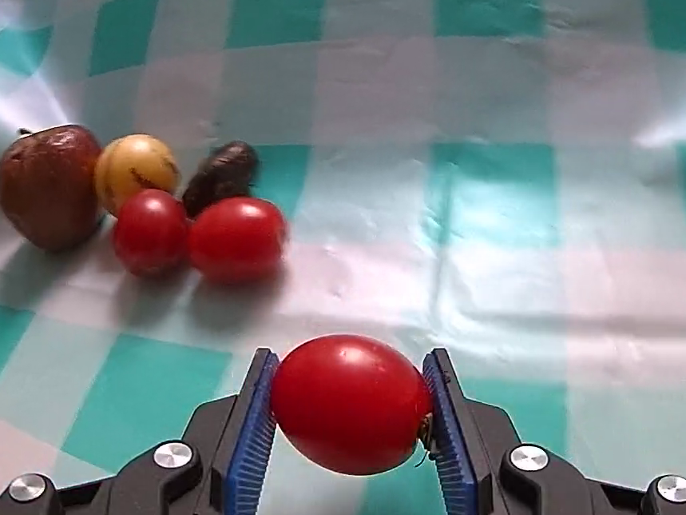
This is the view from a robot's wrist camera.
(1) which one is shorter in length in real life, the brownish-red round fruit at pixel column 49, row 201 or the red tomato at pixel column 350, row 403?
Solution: the red tomato
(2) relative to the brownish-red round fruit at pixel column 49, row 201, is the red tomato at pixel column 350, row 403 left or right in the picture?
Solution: right
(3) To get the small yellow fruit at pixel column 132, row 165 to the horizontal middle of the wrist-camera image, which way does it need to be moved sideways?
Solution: right
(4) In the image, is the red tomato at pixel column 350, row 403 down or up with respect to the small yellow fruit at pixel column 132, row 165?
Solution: down
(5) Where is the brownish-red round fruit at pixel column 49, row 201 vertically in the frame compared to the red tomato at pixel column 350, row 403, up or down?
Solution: up
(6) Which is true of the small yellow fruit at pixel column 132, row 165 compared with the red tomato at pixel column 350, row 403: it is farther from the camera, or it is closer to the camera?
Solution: farther
